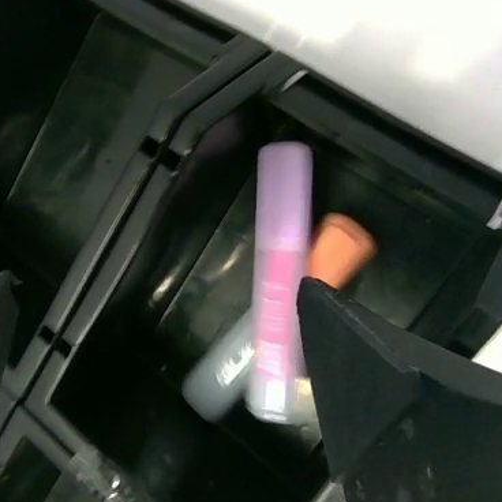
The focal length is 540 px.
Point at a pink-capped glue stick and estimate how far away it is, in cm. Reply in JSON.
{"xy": [283, 213], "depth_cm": 22.6}
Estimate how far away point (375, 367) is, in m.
0.09
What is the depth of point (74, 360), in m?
0.22
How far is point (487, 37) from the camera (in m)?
0.22
